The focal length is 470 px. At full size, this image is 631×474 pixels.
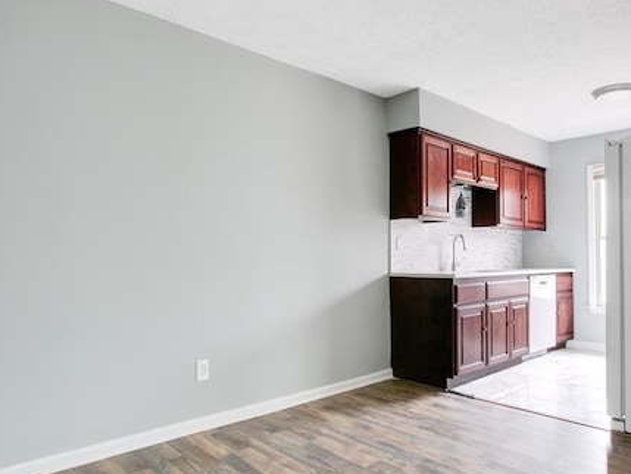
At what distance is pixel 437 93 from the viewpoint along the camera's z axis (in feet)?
13.3

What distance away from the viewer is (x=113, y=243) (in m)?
2.56

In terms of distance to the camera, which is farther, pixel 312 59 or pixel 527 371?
pixel 527 371

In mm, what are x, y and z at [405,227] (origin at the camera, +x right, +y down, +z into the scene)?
(817, -83, 4307)

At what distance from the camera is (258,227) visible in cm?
320

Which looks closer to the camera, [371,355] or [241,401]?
[241,401]

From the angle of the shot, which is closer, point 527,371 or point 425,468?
point 425,468

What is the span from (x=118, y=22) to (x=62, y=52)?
0.37 metres

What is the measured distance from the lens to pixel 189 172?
9.42 ft

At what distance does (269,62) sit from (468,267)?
9.90 ft

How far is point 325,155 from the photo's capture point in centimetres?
365

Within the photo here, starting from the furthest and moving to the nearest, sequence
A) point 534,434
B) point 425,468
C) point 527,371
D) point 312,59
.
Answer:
1. point 527,371
2. point 312,59
3. point 534,434
4. point 425,468

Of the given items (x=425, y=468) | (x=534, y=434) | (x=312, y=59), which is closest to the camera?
(x=425, y=468)

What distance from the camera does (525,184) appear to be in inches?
212

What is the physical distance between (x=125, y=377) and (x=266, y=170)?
1572mm

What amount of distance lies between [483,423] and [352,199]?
1.89 meters

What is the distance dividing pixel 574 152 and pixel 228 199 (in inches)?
175

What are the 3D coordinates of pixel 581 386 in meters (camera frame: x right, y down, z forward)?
(2.13, 1.20, 3.73)

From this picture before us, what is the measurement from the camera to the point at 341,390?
12.0ft

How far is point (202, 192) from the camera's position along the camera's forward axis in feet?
9.61

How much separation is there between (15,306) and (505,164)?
4583mm

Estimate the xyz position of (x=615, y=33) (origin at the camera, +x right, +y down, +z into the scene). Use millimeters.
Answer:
(1845, -1249, 2933)

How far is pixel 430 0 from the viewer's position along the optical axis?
2.59 m
